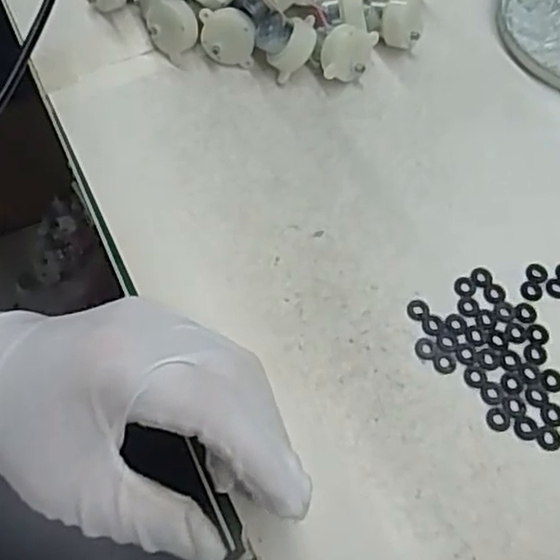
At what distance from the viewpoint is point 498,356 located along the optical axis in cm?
32.0

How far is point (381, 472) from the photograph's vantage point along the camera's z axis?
299mm

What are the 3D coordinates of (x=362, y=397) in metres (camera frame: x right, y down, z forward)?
(0.038, 0.051, 0.312)

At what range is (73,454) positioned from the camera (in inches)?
10.25

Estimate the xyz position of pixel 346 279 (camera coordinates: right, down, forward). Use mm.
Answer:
(33, -2, 337)

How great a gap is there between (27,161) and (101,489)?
2.772 ft

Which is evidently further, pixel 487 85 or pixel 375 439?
pixel 487 85

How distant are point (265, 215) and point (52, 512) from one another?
168 mm

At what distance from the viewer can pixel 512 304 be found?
1.084 ft

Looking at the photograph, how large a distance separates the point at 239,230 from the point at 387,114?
11.1cm

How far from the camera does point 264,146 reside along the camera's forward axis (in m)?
0.372

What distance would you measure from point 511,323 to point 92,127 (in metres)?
0.251

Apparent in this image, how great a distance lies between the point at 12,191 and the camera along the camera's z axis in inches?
39.21

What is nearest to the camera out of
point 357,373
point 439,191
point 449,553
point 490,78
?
point 449,553

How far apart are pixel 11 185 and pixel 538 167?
2.757 feet

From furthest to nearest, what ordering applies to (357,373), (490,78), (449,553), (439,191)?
(490,78) → (439,191) → (357,373) → (449,553)

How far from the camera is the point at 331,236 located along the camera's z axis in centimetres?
34.8

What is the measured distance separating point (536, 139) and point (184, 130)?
20.3 centimetres

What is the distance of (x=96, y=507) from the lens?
0.262 metres

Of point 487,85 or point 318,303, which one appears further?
point 487,85

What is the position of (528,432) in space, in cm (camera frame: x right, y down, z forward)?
(11.0, 6.5, 30.7)

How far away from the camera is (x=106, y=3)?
0.404 m

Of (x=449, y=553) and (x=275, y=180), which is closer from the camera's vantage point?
(x=449, y=553)
